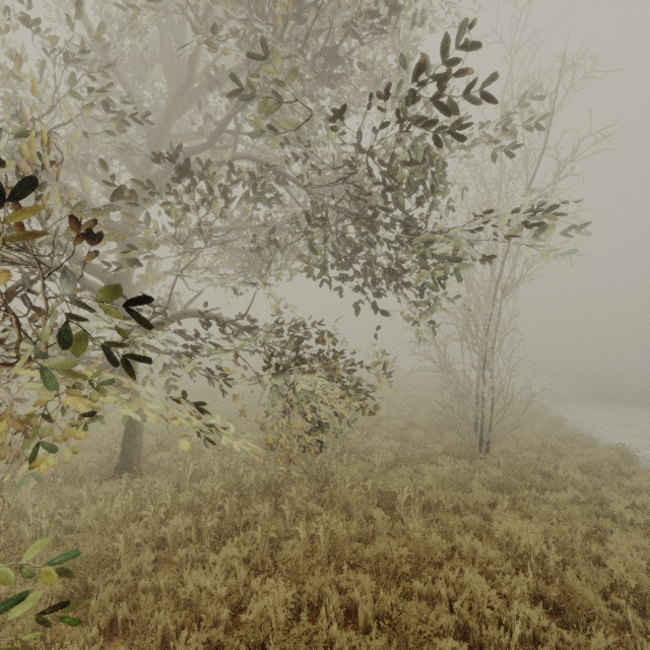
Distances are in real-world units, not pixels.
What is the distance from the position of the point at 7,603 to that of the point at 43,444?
3.12 feet

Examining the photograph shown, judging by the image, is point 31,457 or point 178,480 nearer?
point 31,457

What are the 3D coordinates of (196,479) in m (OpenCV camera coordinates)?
(-2.84, 3.42, 7.18)

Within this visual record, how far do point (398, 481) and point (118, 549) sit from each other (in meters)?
5.23

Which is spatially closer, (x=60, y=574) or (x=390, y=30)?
(x=60, y=574)

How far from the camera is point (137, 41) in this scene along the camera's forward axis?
17.9ft

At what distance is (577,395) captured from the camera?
28.4 metres

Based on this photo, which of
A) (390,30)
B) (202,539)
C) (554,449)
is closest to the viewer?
(202,539)

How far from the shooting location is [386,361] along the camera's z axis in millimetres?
7469

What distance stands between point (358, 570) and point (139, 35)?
935 cm

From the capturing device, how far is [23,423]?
2516 mm

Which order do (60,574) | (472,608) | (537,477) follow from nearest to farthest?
1. (60,574)
2. (472,608)
3. (537,477)

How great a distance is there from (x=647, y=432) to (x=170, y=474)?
2228 cm

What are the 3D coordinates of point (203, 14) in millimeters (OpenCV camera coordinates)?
(-2162, -5527, 5789)

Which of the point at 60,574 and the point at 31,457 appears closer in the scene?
the point at 60,574

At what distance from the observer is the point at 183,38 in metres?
7.60

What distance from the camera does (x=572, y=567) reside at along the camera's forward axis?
213 inches

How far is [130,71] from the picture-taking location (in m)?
8.55

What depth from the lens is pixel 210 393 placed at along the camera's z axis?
52.7ft

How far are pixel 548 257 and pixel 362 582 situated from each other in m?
4.71

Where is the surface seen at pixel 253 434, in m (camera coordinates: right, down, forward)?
(-2.28, 3.48, 10.35)

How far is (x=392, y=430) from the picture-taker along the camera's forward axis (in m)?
12.1

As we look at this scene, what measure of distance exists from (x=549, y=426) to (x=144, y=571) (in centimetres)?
1523
